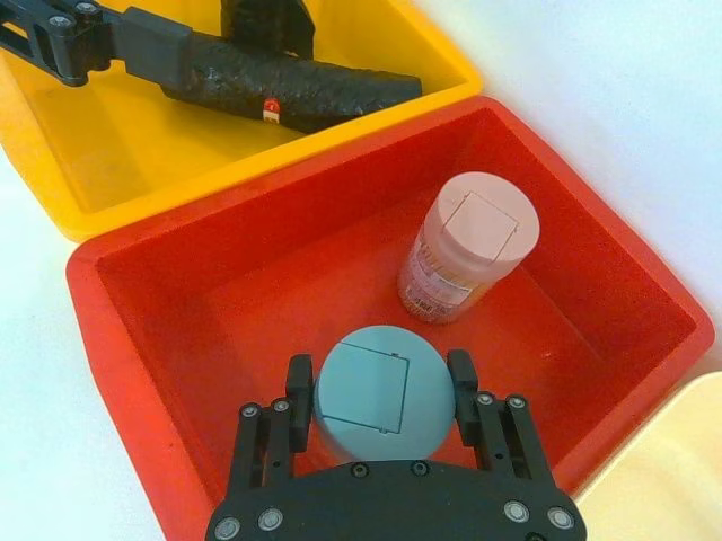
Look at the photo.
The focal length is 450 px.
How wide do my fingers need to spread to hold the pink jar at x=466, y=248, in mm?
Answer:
That'd be about 45 millimeters.
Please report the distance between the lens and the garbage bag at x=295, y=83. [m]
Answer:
Approximately 0.279 meters.
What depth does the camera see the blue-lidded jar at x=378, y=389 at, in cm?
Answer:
It's about 15.3 centimeters away.
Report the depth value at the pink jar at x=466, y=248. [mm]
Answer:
Estimated at 191 millimeters.
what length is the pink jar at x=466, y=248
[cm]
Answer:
It comes to about 8.6 centimeters.
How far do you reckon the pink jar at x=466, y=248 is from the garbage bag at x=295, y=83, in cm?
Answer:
Just about 16.5 centimeters.
